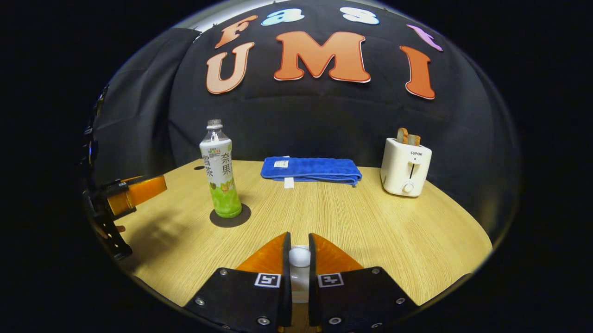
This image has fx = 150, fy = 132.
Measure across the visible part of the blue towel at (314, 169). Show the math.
Real size ≈ 36.6 cm
Edges: (263, 166), (360, 173)
Apparent size = √((360 − 263)² + (173 − 166)²) = 97 px
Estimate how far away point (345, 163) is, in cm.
57.6
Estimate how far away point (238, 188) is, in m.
0.423
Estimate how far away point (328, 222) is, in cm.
27.7
